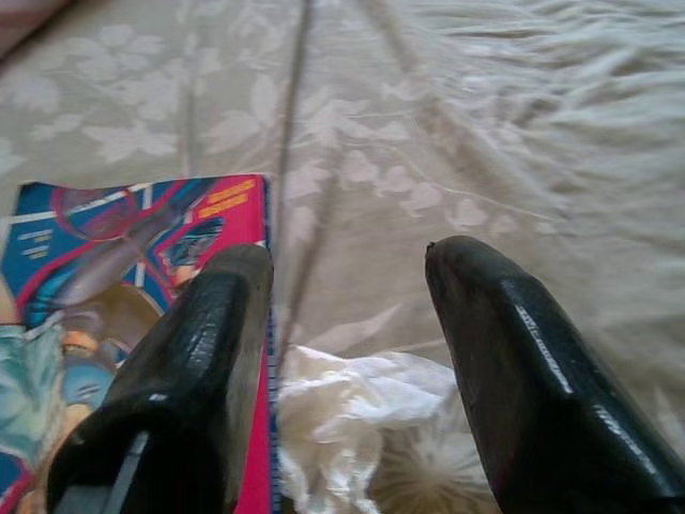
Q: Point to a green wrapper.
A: I'd need a view that shows the green wrapper, and this one doesn't.
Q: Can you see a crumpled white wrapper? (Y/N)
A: Y.
